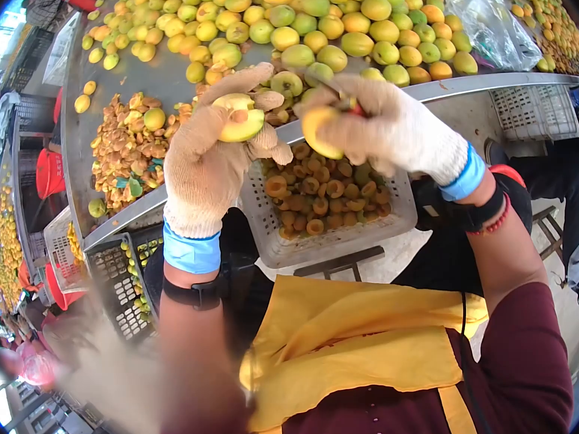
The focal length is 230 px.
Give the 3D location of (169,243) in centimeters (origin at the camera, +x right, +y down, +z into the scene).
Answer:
(-12.0, 2.6, 20.7)

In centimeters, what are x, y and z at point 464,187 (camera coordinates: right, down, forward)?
(16.1, -2.8, 16.6)

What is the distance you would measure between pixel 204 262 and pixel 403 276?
38.7 centimetres

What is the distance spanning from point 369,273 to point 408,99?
26.98 inches

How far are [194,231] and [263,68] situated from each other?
169mm

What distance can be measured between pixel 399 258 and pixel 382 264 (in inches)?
2.93

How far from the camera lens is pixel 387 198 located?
0.560 metres

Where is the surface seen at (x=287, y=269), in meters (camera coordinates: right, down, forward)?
(-0.006, 0.184, 0.793)

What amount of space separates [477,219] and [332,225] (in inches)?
17.40

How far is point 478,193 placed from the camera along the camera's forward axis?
0.536ft

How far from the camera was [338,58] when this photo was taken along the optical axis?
0.280 metres

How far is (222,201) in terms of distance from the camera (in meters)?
0.216

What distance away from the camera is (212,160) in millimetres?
190

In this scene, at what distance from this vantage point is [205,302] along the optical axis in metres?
0.231

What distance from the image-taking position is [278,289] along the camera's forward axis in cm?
36.3

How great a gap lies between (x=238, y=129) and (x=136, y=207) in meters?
0.282

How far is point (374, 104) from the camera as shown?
17.0 centimetres

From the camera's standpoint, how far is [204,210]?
20.2 cm
